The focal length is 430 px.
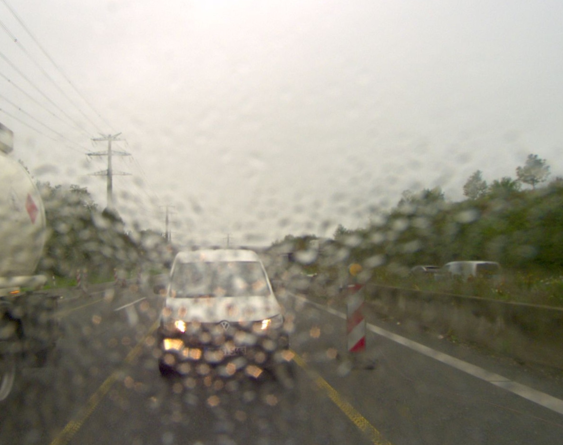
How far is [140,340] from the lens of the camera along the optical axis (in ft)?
29.2

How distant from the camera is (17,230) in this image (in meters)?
4.52

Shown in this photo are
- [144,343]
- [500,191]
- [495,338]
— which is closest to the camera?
[495,338]

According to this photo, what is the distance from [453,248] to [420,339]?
58319 mm

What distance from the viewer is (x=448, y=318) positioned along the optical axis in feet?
30.5

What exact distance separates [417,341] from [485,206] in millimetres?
69269

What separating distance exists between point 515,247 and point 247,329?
56136 millimetres

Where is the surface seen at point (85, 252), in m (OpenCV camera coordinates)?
(-24.91, 3.80, 50.21)

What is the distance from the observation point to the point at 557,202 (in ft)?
191

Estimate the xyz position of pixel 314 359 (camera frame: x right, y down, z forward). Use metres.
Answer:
(0.45, 2.34, 7.37)

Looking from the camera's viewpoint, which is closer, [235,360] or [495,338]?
[235,360]

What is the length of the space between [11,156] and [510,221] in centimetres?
6392

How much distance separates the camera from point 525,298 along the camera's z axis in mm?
8194

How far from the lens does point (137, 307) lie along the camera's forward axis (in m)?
16.1

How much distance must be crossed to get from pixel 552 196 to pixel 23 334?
67478 mm

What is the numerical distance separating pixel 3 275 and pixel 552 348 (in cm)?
710

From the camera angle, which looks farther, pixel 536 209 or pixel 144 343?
pixel 536 209

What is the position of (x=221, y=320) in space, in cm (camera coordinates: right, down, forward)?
(-87, 132, 565)

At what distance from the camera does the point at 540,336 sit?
677 cm

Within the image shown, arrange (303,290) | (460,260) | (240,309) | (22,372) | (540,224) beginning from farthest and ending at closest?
1. (460,260)
2. (540,224)
3. (303,290)
4. (240,309)
5. (22,372)

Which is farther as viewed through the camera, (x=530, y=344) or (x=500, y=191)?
(x=500, y=191)

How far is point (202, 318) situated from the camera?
5660 millimetres

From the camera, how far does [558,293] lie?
7.70 metres
